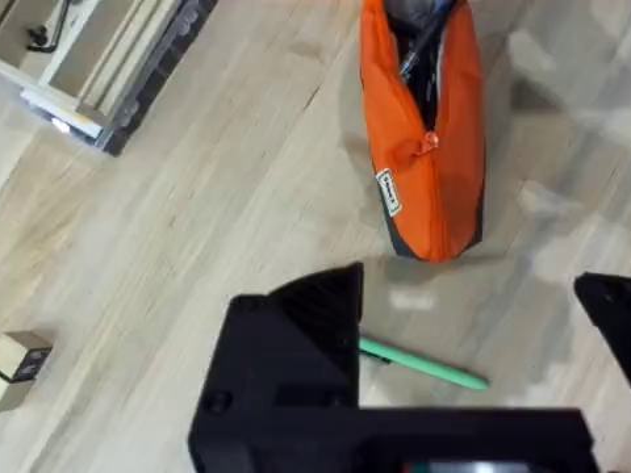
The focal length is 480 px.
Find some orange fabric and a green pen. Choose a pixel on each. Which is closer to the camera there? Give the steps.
Orange fabric: pixel (433, 162), depth ~ 34.6 cm
Green pen: pixel (371, 347), depth ~ 41.4 cm
Depths: 34.6 < 41.4
Answer: orange fabric
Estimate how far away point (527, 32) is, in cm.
44.9
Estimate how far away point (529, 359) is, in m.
0.41
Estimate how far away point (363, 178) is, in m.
0.44
